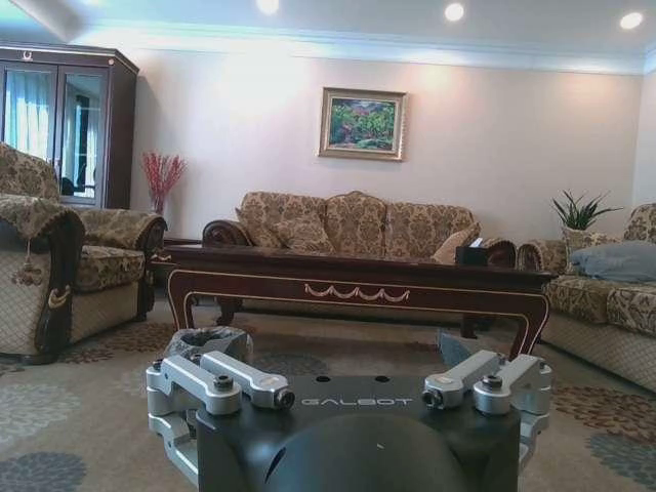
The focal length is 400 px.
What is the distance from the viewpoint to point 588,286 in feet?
6.610

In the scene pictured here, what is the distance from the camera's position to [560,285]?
222.1 cm

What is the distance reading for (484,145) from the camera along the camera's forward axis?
374.6 centimetres

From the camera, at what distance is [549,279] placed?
1677mm

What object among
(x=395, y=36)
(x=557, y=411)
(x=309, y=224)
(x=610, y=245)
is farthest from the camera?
(x=395, y=36)

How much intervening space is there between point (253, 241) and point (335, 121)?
1.526m

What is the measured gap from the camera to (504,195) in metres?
3.745

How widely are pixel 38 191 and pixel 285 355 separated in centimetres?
166.9

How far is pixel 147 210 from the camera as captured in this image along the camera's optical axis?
3.771 metres

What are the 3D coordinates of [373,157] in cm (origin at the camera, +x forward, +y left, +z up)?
(376.2, -47.5, 85.5)

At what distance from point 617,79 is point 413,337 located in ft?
10.858

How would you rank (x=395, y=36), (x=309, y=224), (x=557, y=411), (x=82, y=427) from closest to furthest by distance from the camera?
(x=82, y=427) < (x=557, y=411) < (x=309, y=224) < (x=395, y=36)

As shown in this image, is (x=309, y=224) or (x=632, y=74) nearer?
(x=309, y=224)

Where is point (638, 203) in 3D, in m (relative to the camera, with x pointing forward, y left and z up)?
(3.566, -2.828, 0.404)

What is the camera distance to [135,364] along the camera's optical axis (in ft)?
5.517

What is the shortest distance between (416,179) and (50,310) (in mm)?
3067

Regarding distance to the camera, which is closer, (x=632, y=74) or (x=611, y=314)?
(x=611, y=314)

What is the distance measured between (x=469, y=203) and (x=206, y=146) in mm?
2545

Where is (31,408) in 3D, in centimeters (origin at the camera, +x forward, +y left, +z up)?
(123.2, 90.3, -49.6)

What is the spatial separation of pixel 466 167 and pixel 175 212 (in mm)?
2785

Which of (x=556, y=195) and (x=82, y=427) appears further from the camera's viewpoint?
(x=556, y=195)

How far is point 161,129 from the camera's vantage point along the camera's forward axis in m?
3.810

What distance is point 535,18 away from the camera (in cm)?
331.8
